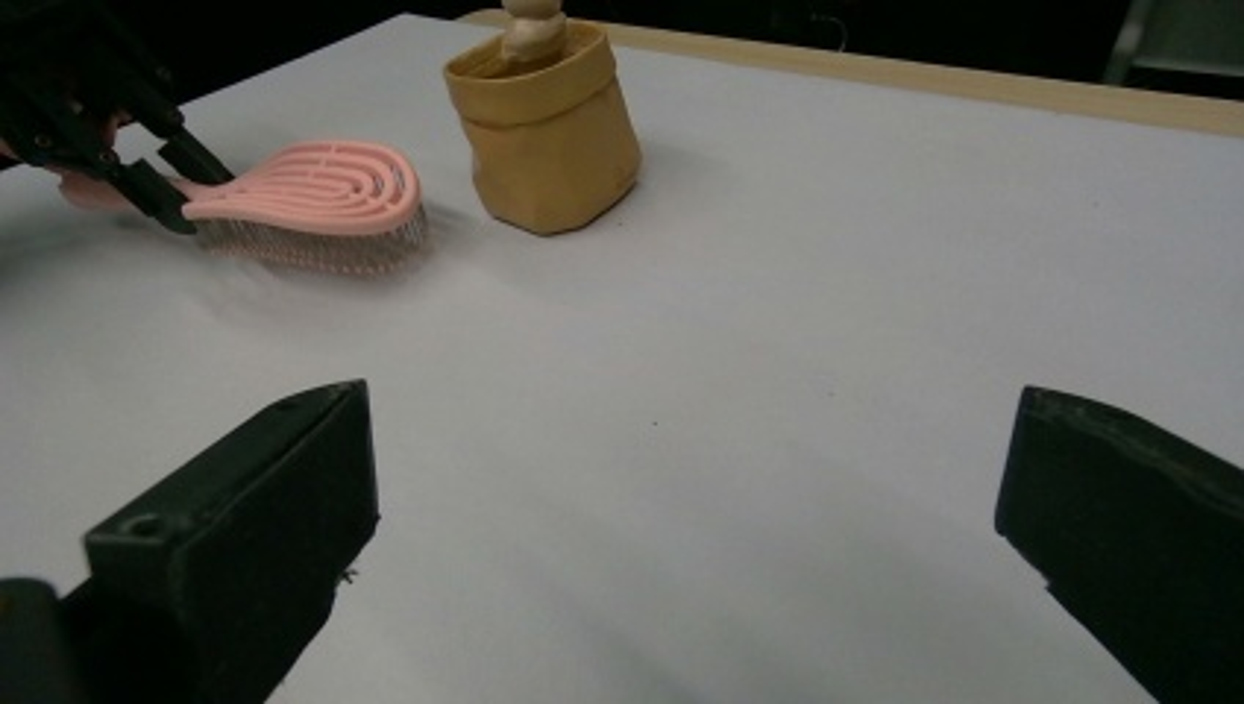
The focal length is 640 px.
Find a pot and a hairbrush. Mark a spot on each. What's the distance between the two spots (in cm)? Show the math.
Pot: at (550, 133), depth ~ 27.6 cm
Hairbrush: at (315, 198), depth ~ 29.8 cm
Gap in the image plane ~ 11.5 cm
Depth gap = 29.8 - 27.6 = 2.2 cm
Straight-line distance = sqrt(gap in the image plane**2 + depth gap**2) = sqrt(11.5**2 + 2.2**2) = 11.7 cm
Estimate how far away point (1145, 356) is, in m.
0.211
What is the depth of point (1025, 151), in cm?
31.2
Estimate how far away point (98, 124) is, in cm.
32.5
